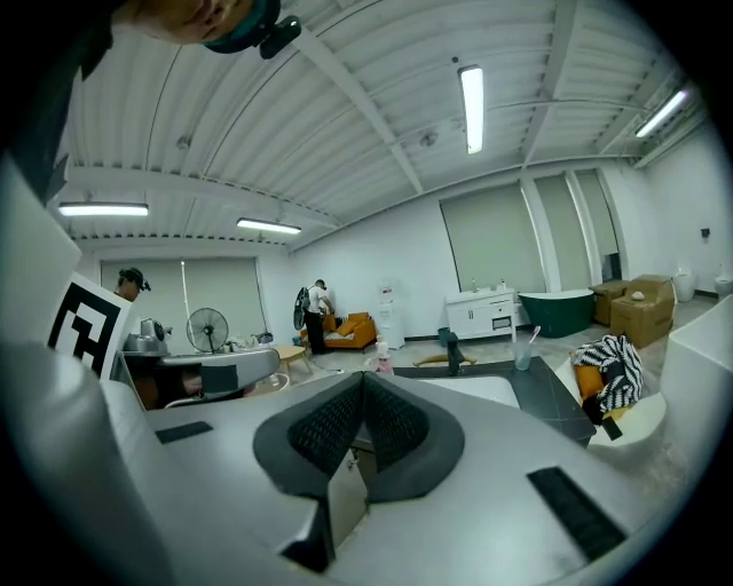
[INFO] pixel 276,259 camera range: 163.9 in.
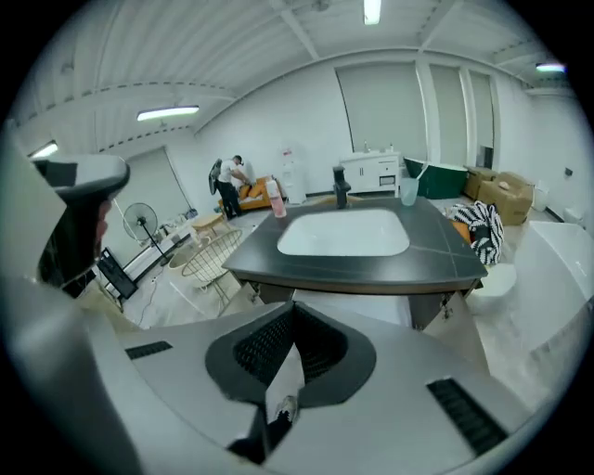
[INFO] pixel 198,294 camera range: 53.8 in.
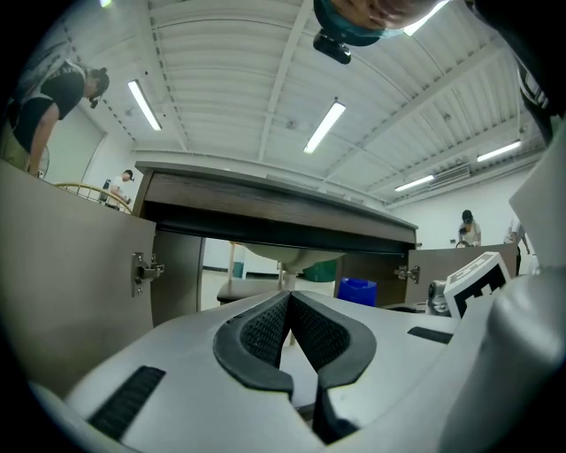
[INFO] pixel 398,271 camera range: 15.8 in.
